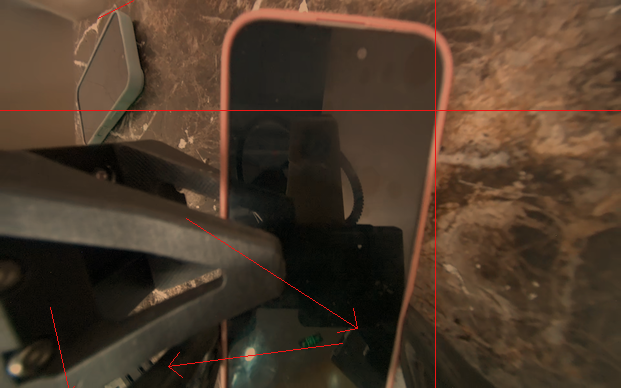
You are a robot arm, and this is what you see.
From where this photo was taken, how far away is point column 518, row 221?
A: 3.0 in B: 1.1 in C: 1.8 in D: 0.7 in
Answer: A: 3.0 in
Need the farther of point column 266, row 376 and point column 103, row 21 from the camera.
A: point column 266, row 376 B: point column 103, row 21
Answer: B: point column 103, row 21
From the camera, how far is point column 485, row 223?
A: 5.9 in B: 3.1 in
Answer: B: 3.1 in
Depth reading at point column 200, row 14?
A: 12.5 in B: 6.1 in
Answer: B: 6.1 in
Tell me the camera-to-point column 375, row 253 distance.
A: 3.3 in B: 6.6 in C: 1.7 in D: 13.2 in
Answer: A: 3.3 in
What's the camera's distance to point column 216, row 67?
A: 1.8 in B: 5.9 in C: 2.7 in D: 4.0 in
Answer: B: 5.9 in
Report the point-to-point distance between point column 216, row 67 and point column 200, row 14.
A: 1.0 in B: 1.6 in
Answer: B: 1.6 in
